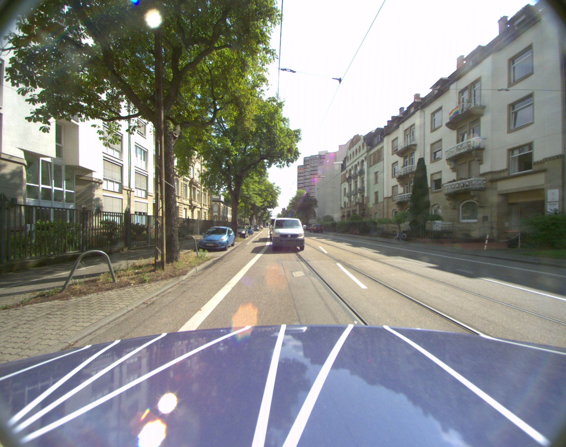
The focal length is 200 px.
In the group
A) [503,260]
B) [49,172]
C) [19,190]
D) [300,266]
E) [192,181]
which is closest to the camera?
[300,266]

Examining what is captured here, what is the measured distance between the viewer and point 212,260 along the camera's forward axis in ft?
31.7

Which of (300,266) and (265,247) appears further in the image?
(265,247)

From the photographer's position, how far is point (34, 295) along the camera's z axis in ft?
15.0

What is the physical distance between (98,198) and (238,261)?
47.7 feet

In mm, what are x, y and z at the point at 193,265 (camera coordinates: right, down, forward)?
(-3467, 1528, 7607)

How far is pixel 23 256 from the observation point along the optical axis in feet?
21.5

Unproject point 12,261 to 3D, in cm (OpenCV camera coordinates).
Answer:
(-860, 114, 630)

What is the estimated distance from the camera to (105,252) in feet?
30.3

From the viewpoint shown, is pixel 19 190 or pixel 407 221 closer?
pixel 19 190

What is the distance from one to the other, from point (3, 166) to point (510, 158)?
1277 inches

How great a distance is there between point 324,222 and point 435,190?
79.3ft

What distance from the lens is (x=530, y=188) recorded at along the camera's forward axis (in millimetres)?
13959

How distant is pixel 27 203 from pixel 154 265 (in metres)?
11.3

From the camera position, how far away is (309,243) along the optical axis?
1756cm

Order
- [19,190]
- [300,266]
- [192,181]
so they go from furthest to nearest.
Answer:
[192,181] → [19,190] → [300,266]

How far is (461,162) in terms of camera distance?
61.9 feet

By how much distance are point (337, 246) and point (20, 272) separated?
15023mm

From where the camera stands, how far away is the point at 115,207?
17344mm

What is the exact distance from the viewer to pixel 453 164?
1935cm

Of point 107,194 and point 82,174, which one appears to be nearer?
point 82,174

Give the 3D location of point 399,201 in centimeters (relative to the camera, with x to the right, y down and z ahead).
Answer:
(1583, -326, 2719)

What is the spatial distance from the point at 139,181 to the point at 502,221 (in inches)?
1308
